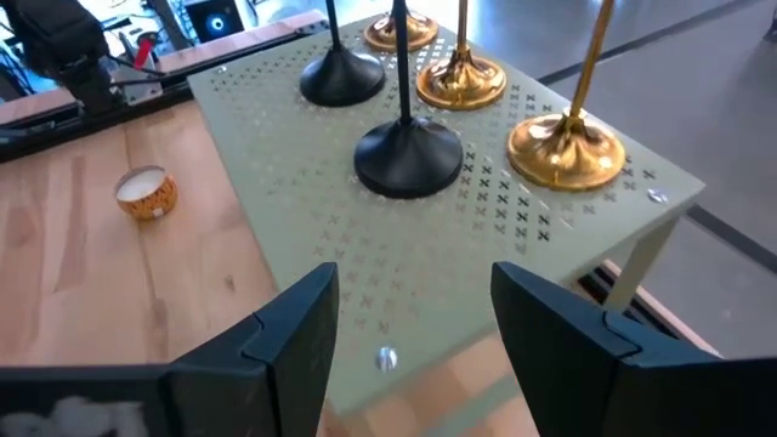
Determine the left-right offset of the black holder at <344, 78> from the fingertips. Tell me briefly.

Approximately 4.3 centimeters left.

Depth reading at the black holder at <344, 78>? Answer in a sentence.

It's roughly 29.6 centimeters from the lens.

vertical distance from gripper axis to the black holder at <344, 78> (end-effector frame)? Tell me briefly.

A correction of 4.9 centimeters up.

